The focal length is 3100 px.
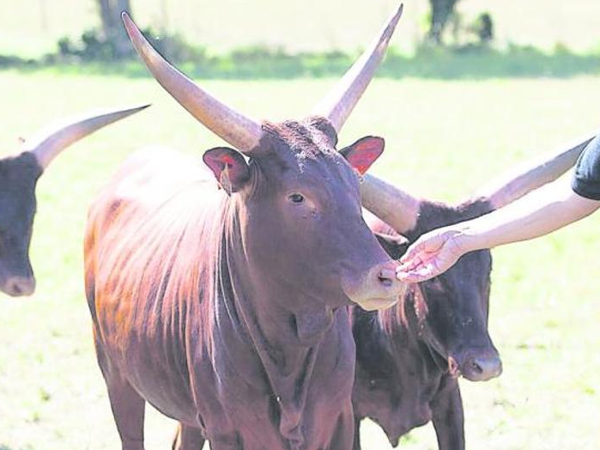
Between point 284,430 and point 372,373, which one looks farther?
point 372,373

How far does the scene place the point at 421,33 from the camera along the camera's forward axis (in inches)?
3001

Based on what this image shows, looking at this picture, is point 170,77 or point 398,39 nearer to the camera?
point 170,77

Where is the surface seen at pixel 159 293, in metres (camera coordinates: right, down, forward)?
(-0.56, 0.27, 12.28)

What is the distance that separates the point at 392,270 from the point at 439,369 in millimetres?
3228

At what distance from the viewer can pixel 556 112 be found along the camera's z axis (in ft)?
153

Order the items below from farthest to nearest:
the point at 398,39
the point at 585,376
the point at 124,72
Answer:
the point at 398,39 > the point at 124,72 > the point at 585,376

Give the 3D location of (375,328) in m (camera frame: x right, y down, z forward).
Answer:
(0.32, 0.44, 13.07)

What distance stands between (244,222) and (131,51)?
61.0 meters

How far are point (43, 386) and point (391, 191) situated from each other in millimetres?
6533

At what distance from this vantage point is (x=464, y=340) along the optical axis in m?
11.9

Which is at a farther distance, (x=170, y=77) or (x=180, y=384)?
(x=180, y=384)

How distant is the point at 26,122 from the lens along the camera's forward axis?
44275 millimetres

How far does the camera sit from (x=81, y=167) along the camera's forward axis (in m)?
34.7

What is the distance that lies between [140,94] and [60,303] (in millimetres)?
28635

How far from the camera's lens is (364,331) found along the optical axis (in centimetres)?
1314

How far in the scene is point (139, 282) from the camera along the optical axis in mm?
12776

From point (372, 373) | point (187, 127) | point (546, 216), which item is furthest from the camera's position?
point (187, 127)

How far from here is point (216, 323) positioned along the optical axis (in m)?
11.0

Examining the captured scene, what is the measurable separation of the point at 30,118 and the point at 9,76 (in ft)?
47.1

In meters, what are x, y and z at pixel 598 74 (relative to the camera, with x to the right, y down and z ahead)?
(5.67, -2.86, 58.96)

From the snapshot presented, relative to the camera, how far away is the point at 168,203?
13682mm

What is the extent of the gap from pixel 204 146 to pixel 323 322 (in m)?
28.0
